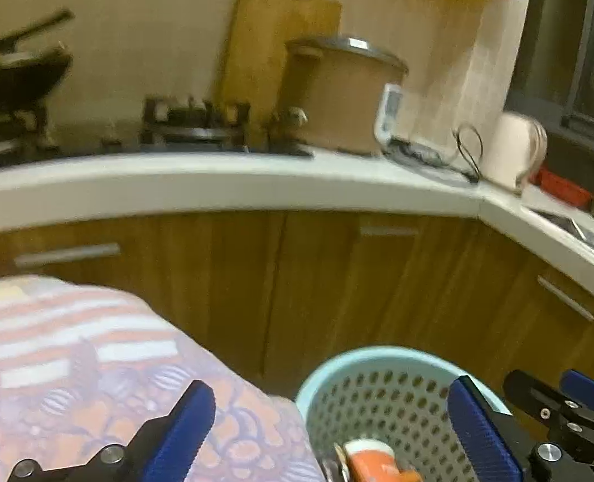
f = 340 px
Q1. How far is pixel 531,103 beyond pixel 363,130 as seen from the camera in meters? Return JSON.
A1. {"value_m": 0.376}

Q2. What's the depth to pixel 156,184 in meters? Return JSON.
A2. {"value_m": 0.362}

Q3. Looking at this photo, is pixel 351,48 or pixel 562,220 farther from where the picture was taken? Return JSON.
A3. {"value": "pixel 562,220"}

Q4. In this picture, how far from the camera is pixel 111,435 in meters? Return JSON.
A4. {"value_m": 0.177}

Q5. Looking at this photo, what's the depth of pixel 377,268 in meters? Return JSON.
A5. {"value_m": 0.620}

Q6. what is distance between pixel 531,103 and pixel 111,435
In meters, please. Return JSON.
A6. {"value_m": 1.491}

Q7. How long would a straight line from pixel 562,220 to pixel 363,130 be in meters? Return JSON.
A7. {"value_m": 0.625}

